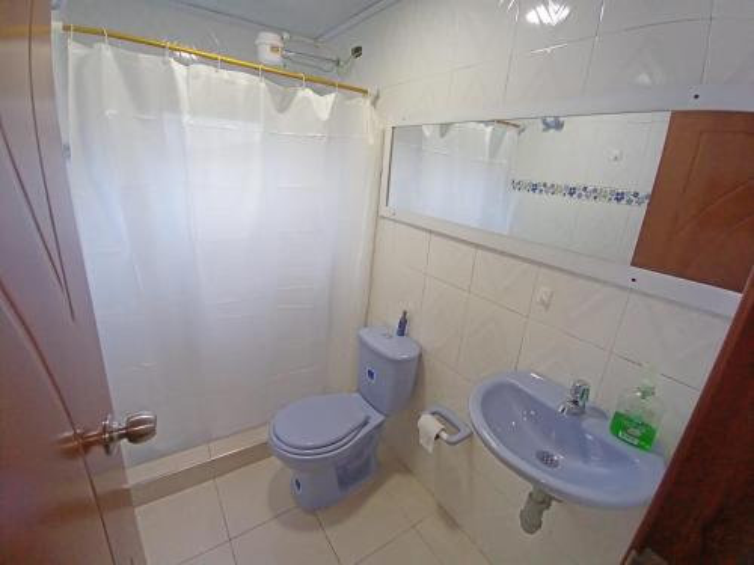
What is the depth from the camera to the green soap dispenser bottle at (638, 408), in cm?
86.1
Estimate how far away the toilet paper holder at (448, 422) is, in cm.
140.1
